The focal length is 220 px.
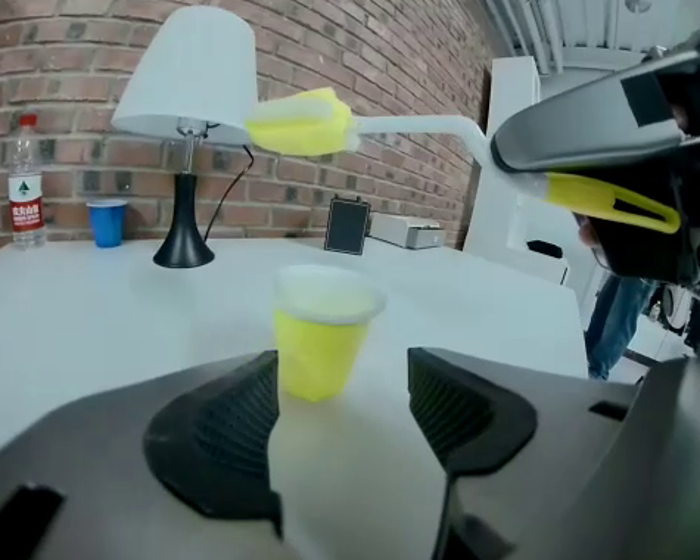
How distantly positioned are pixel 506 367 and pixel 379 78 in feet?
2.627

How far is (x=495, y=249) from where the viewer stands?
1.140m

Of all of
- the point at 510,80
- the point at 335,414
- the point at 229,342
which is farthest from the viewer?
the point at 510,80

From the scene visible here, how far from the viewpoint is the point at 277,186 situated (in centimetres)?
48.8

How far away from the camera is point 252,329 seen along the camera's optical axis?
20.4cm

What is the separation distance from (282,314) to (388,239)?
61.4 centimetres

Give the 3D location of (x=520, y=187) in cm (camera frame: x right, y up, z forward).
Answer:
(8.0, 4.0, 8.3)

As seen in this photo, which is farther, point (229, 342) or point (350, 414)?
point (229, 342)

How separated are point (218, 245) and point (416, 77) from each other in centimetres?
88.5

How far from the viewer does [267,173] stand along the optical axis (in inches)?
18.00

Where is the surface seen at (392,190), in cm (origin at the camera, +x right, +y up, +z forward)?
(15.9, 32.3, 76.4)

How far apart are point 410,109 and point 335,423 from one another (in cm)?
91.5

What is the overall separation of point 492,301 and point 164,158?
0.664 metres

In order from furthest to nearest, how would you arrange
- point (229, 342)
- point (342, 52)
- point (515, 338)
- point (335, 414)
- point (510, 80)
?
point (510, 80) → point (342, 52) → point (515, 338) → point (229, 342) → point (335, 414)

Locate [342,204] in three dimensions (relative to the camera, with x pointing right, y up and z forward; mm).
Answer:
(-15, 159, 449)

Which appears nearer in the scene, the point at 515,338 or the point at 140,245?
the point at 515,338

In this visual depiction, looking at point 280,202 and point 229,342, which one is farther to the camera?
point 280,202

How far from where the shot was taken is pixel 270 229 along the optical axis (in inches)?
20.51

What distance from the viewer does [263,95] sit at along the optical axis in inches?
14.41

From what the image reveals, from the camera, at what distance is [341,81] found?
46.0cm

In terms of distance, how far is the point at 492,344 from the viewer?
0.784 feet

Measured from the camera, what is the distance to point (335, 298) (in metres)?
0.159
